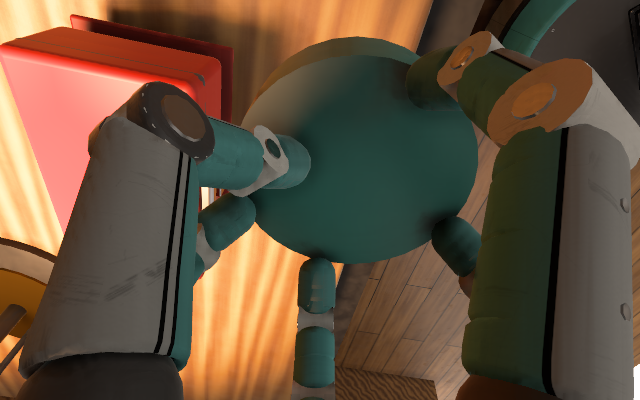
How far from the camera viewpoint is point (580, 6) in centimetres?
79.3

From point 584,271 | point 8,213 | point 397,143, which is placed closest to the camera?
point 584,271

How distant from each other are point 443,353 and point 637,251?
3.809 ft

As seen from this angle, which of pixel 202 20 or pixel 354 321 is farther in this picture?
pixel 354 321

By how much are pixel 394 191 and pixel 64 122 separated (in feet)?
1.085

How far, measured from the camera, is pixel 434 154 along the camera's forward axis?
0.439 feet

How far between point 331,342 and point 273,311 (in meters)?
0.625

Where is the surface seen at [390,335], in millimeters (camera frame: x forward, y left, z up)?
(2080, -427, -822)

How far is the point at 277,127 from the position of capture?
0.427 feet

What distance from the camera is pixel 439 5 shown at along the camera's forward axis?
16.76 inches

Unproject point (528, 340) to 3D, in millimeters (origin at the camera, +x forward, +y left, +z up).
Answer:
(40, -25, -17)

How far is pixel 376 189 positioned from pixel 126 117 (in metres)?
0.102

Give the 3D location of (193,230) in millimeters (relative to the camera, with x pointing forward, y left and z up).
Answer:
(59, 22, -5)

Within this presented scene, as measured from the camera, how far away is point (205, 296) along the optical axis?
723 mm

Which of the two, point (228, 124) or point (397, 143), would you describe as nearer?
point (228, 124)

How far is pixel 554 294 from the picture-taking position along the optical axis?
0.042 metres

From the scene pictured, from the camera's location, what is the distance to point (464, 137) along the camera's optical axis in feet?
0.423

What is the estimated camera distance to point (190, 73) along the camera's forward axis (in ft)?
1.021

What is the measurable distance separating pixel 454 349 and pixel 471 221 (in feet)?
3.444

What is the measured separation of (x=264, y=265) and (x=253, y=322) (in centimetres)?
19.4

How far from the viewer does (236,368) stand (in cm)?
90.1

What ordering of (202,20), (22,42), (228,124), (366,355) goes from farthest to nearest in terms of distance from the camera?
(366,355) > (202,20) > (22,42) > (228,124)

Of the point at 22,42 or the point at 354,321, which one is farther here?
the point at 354,321
